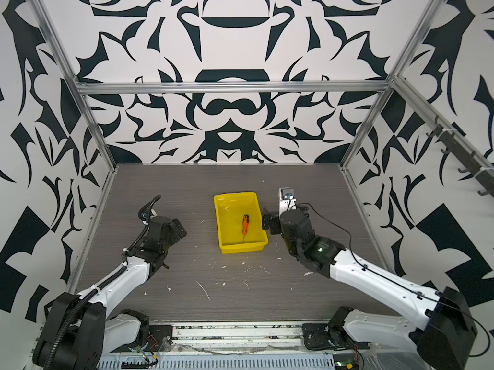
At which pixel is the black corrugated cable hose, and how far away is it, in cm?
(123, 263), 57.9 cm
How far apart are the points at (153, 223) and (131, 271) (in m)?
0.149
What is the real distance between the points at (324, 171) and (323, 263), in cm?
78.4
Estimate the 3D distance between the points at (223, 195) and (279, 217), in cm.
43.8
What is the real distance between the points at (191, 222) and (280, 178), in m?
0.498
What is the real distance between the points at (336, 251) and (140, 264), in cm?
45.9
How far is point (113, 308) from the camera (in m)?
0.503
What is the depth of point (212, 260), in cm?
92.4
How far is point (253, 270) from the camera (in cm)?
89.6
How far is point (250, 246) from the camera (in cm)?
88.1
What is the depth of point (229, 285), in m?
0.864
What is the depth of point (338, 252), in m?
0.556
